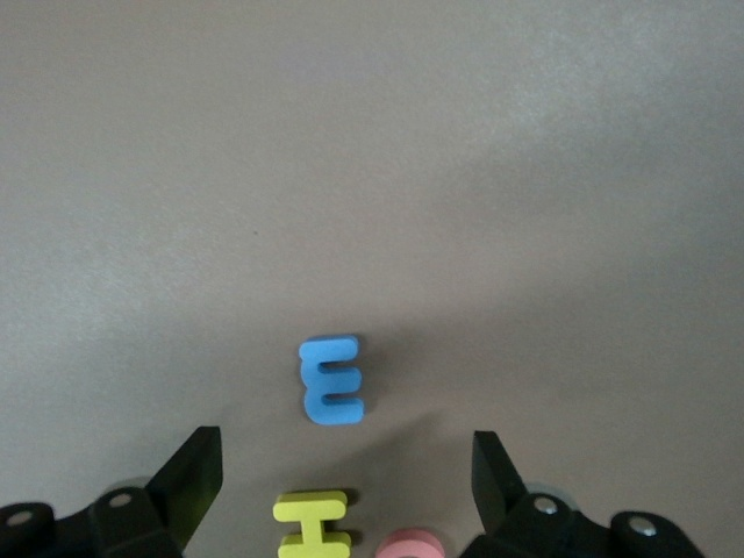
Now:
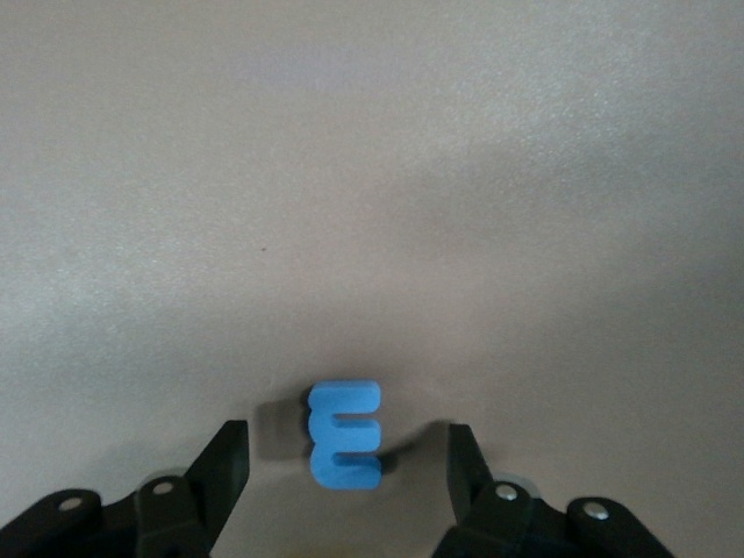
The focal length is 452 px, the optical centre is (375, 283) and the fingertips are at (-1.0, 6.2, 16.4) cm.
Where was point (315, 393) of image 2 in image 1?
[305, 346]
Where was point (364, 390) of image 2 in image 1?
[344, 341]
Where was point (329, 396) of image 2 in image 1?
[317, 348]
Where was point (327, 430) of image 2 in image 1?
[316, 376]
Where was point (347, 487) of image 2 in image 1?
[334, 422]
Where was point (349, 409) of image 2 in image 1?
[334, 358]
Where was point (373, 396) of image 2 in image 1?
[352, 346]
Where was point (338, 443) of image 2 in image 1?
[325, 387]
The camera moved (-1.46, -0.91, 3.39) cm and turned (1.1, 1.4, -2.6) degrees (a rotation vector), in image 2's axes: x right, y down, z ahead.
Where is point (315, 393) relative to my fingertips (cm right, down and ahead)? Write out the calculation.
Same point in image 1: (305, 346)
Lens distortion: small
With the camera's turn undone = (305, 346) rotated by (-1.1, -1.4, 2.6) degrees = (290, 352)
Disparity in y = 352 − 393 = -41 px
Pixels from centre = 352 − 283 = 69 px
Depth = (focal length × move down − pixels from centre × move ahead) ÷ disparity = (452 × (-0.91) − 69 × 3.39) ÷ (-41) = (-411.32 − 233.91) ÷ (-41) = -645.23 ÷ (-41) = 15.7 cm
Right of the camera = (x − centre x) × depth ÷ focal length = (315 − 375) × 15.7 ÷ 452 = -2.1 cm
Down from the camera = (y − centre y) × depth ÷ focal length = (393 − 283) × 15.7 ÷ 452 = 3.8 cm
Offset = (right, down, depth) − fingertips = (-2.1, 3.8, 15.7) − (-1.0, 6.2, 16.4) = (-1.1, -2.4, -0.7) cm
Between the fingers? no
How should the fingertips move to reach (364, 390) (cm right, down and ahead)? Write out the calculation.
Same point in image 1: (344, 341)
Lens distortion: small
With the camera's turn undone = (344, 341) rotated by (-1.1, -1.4, 2.6) degrees = (330, 348)
Disparity in y = 348 − 390 = -42 px
Pixels from centre = 348 − 283 = 65 px
Depth = (focal length × move down − pixels from centre × move ahead) ÷ disparity = (452 × (-0.91) − 65 × 3.39) ÷ (-42) = (-411.32 − 220.35) ÷ (-42) = -631.67 ÷ (-42) = 15.0 cm
Right of the camera = (x − centre x) × depth ÷ focal length = (364 − 375) × 15.0 ÷ 452 = -0.4 cm
Down from the camera = (y − centre y) × depth ÷ focal length = (390 − 283) × 15.0 ÷ 452 = 3.6 cm
Offset = (right, down, depth) − fingertips = (-0.4, 3.6, 15.0) − (-1.0, 6.2, 16.4) = (0.6, -2.6, -1.4) cm
Between the fingers? no
